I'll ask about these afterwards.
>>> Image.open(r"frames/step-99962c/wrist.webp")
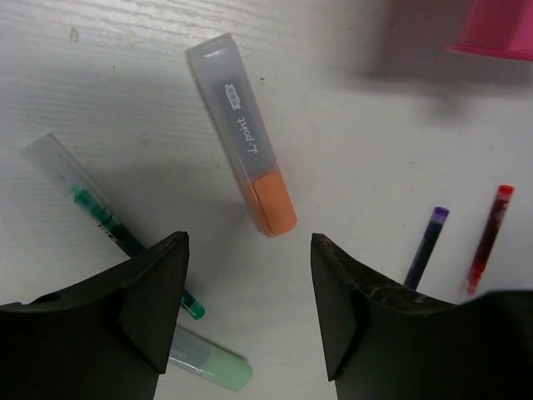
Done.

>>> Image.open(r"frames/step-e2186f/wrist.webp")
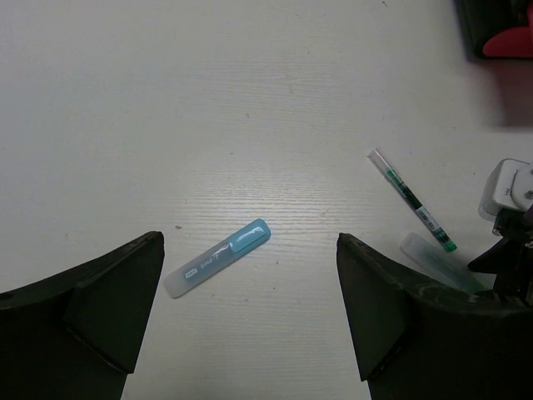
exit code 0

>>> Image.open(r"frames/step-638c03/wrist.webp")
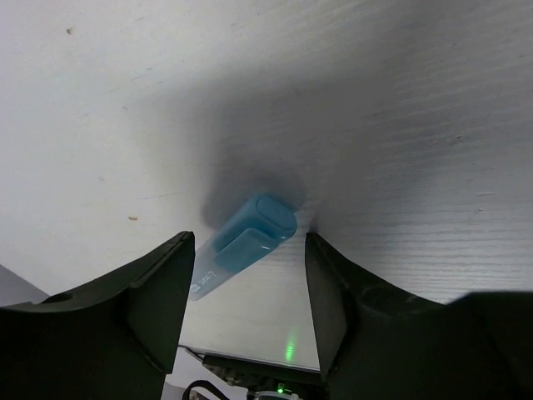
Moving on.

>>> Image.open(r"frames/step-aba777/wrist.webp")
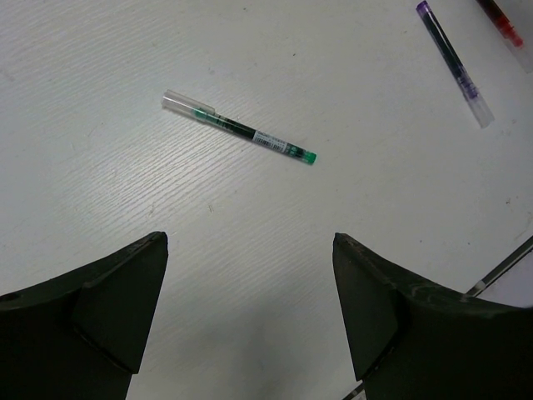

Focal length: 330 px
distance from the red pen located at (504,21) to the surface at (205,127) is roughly 339 millimeters
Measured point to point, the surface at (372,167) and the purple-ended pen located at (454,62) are 145 millimeters apart.
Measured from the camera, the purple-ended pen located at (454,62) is 330 millimeters away.
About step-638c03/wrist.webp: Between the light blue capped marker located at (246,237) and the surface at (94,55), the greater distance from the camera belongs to the light blue capped marker located at (246,237).
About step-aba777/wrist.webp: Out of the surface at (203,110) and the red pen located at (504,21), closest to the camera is the surface at (203,110).
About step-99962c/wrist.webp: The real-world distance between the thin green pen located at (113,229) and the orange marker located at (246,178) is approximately 77 millimeters.
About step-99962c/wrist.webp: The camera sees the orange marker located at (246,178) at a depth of 184 millimeters.
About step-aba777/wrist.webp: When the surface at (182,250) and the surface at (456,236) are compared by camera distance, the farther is the surface at (456,236).
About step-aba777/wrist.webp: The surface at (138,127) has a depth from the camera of 274 millimeters.
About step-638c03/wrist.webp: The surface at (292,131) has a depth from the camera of 108 millimeters.
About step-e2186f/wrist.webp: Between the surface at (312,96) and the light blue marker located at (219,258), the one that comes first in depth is the light blue marker located at (219,258).
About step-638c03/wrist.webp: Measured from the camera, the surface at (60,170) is 166 millimeters away.
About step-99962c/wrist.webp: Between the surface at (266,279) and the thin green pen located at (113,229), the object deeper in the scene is the surface at (266,279).
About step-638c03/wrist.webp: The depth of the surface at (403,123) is 95 millimeters.
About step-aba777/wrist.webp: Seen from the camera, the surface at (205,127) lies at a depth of 284 millimeters.
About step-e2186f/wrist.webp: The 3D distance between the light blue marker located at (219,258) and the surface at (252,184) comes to 91 millimeters.
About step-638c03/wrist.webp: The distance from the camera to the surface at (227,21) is 87 millimeters.
